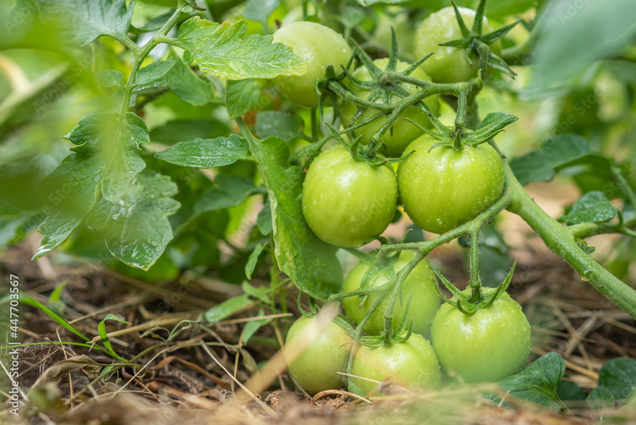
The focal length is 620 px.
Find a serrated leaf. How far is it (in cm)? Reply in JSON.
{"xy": [293, 224], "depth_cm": 34.5}
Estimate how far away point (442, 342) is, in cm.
31.0
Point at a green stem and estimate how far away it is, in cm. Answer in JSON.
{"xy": [142, 56], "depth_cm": 33.1}
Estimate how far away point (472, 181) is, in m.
0.310
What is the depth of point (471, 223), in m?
0.314
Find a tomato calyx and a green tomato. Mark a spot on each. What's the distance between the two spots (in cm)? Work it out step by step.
Tomato calyx: pixel (471, 135), depth ~ 31.9 cm
Green tomato: pixel (448, 184), depth ~ 31.0 cm
Offset across the image ~ 2.9 cm
Depth offset = 31.9 - 31.0 = 0.9 cm
Straight-line distance = sqrt(offset across the image**2 + depth offset**2) = sqrt(2.9**2 + 0.9**2) = 3.0 cm
